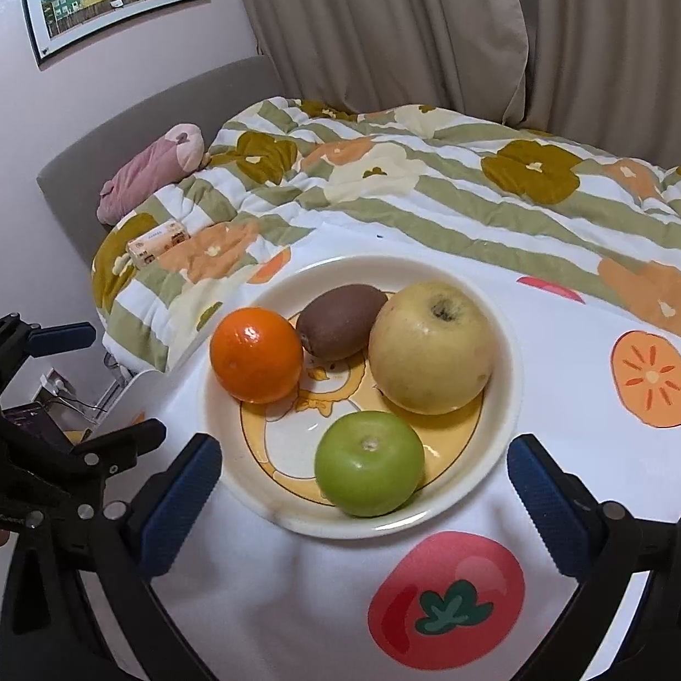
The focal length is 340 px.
What's the depth to the fuzzy brown oval kiwi?
A: 209 millimetres
B: 115 millimetres
C: 379 millimetres
D: 63 millimetres
A
Please report the distance between the lens and the worktop.
A: 422 millimetres
B: 202 millimetres
B
What distance is the glossy orange from the camera at?
A: 27 millimetres
B: 97 millimetres
C: 186 millimetres
D: 51 millimetres
C
how far away is the quilted flowered blanket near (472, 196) from the camera in this shot
A: 649 millimetres
B: 1040 millimetres
A
would the shiny green apple near (370, 463) be more than 80 millimetres across
A: Yes
B: No
B
From this vantage point, how far off is the large pale yellow apple near (430, 347)?
A: 28 millimetres
B: 158 millimetres
C: 88 millimetres
D: 49 millimetres
B
